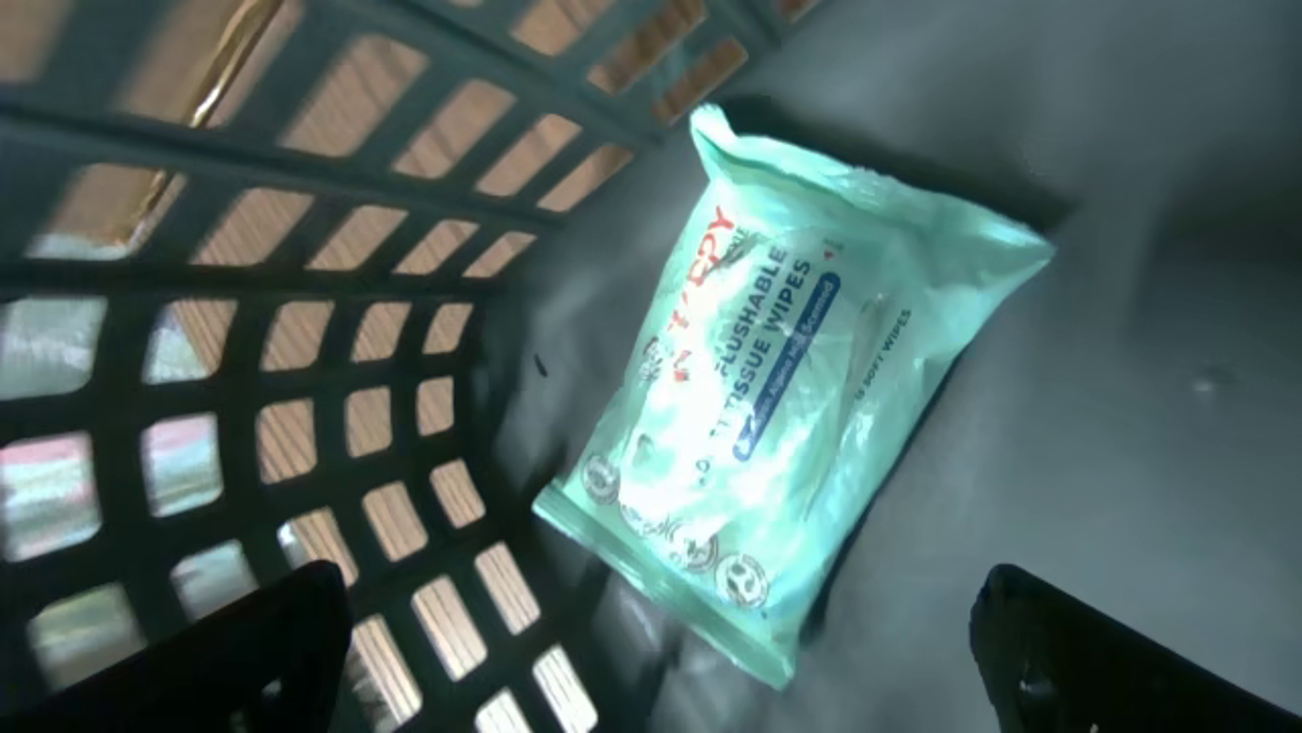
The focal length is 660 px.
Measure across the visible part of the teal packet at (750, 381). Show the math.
Physical size: about 12.2 cm
Opposite edges: (629, 578), (878, 175)
Size in the image = sqrt((878 - 629)^2 + (578 - 175)^2) = 474 px
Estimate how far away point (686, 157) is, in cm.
16.6
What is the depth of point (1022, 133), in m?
0.146
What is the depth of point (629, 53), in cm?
12.9
